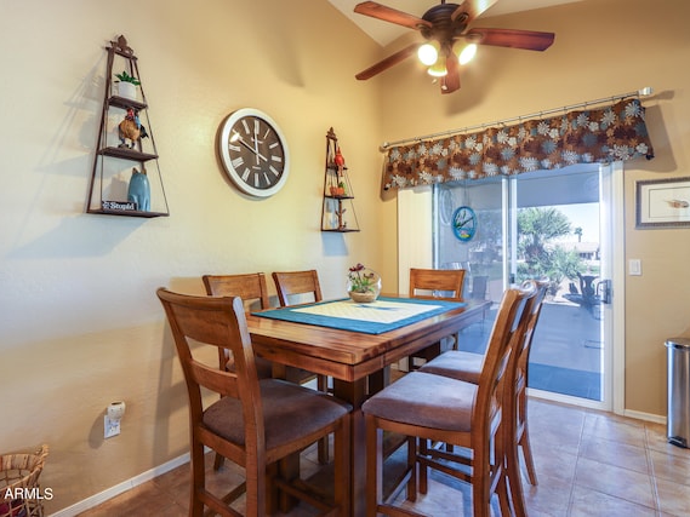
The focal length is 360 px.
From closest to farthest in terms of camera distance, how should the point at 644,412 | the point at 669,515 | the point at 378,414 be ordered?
the point at 378,414 → the point at 669,515 → the point at 644,412

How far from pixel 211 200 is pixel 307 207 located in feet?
2.89

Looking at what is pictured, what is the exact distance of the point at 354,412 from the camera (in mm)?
1435

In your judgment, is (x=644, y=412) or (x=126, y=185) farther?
(x=644, y=412)

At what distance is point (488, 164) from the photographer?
9.84 ft

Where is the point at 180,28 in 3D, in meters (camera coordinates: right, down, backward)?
(-0.96, -1.35, -2.11)

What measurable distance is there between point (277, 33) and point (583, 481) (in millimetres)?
3489

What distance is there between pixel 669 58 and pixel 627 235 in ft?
4.07

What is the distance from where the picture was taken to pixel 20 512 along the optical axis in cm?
139

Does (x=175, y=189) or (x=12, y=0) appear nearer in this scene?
(x=12, y=0)

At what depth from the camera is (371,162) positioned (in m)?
3.72

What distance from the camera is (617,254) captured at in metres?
2.60

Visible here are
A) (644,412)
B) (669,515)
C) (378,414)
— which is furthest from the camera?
(644,412)

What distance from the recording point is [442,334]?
168 cm

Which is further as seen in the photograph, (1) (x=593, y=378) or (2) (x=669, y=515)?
(1) (x=593, y=378)

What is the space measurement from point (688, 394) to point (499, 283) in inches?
55.5

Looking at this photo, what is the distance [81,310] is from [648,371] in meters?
3.57

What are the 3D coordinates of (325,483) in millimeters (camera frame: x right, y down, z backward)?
(-101, 1192, -1883)

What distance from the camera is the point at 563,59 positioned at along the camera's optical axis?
2802 millimetres

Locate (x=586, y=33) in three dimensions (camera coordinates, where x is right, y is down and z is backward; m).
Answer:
(1.87, -1.75, -2.71)

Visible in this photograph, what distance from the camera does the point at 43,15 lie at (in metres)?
1.62

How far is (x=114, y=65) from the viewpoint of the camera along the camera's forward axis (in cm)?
183

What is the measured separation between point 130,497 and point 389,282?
2.71m
